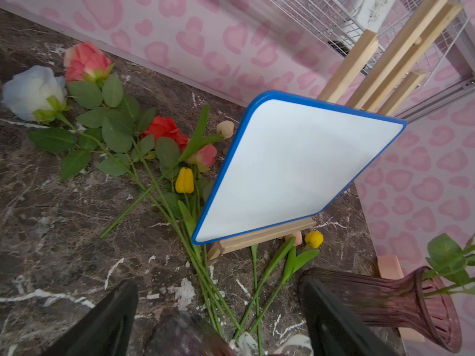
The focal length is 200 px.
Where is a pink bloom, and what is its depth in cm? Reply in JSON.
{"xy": [88, 66], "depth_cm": 33.9}
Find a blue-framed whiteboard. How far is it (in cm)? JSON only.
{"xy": [306, 144], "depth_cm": 21.8}
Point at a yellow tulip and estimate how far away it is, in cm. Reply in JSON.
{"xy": [185, 179], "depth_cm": 35.8}
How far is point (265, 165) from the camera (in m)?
0.212
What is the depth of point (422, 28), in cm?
17.9
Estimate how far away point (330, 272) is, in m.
0.407
